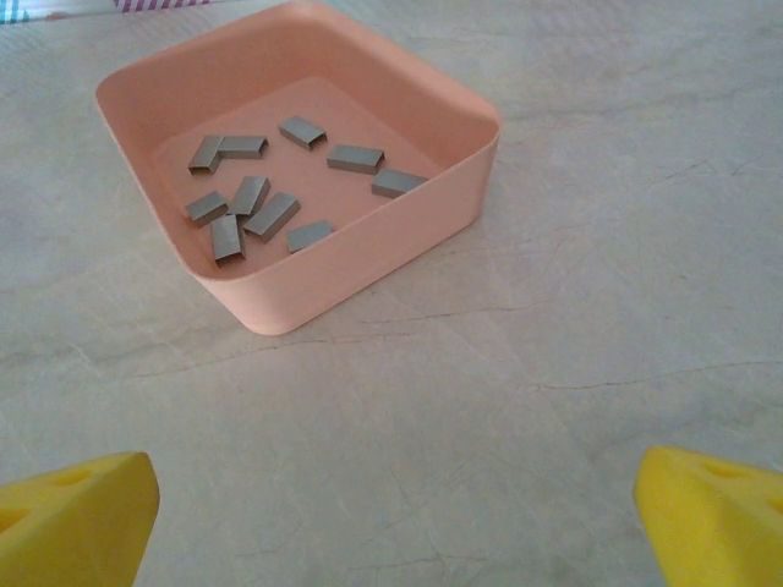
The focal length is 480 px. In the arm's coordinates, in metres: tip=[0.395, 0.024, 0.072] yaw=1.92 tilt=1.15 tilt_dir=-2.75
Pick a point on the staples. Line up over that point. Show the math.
Staples: pixel (272, 217)
Spot straight below the gripper: (413, 545)
Error right in the picture ≈ -0.062 m
Error up in the picture ≈ 0.140 m
Picture right, in the arm's axes = (cos(yaw), sin(yaw)) = (cos(1.92), sin(1.92)) = (-0.342, 0.940)
Picture up, in the arm's axes = (-sin(yaw), cos(yaw)) = (-0.940, -0.342)
Move = error right × picture right + error up × picture up = -0.062 × (-0.342, 0.940) + 0.140 × (-0.940, -0.342) = (-0.110, -0.106) m
Goal = tip + move = (0.395, 0.024) + (-0.110, -0.106) = (0.285, -0.082) m
Length of the move = √((-0.110)² + (-0.106)²) = 0.153 m
Lined up before the move (within 0.02 m)? 0.153 ≥ 0.02, so no
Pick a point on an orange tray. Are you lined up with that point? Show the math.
Orange tray: pixel (355, 263)
Spot straight below the gripper: (413, 545)
Error right in the picture ≈ -0.017 m
Error up in the picture ≈ 0.088 m
Picture right, in the arm's axes = (cos(yaw), sin(yaw)) = (cos(1.92), sin(1.92)) = (-0.342, 0.940)
Picture up, in the arm's axes = (-sin(yaw), cos(yaw)) = (-0.940, -0.342)
Move = error right × picture right + error up × picture up = -0.017 × (-0.342, 0.940) + 0.088 × (-0.940, -0.342) = (-0.077, -0.046) m
Goal = tip + move = (0.395, 0.024) + (-0.077, -0.046) = (0.318, -0.022) m
Length of the move = √((-0.077)² + (-0.046)²) = 0.090 m
Lined up (within 0.02 m)? 0.090 ≥ 0.02, so no
